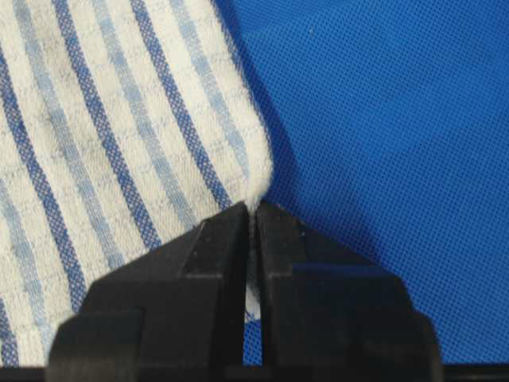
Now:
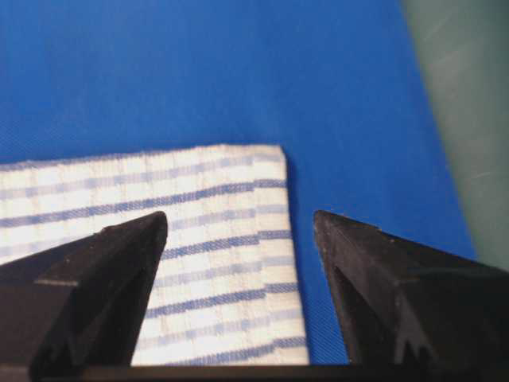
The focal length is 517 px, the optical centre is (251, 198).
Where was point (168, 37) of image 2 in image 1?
out of view
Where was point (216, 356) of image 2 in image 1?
out of view
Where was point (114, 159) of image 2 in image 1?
out of view
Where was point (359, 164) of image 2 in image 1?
out of view
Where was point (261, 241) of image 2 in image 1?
out of view
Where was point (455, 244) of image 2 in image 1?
out of view
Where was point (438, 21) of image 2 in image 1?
out of view
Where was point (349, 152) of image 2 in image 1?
out of view
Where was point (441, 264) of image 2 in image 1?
on the gripper
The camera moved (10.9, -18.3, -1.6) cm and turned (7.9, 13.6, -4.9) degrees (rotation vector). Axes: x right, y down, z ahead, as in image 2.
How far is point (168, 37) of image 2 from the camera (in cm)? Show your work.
Same point in image 1: out of view, so can't triangulate
Depth by eye ~ 27.9 cm
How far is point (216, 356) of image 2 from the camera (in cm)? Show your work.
Same point in image 1: out of view, so can't triangulate
Depth by eye ~ 24.1 cm
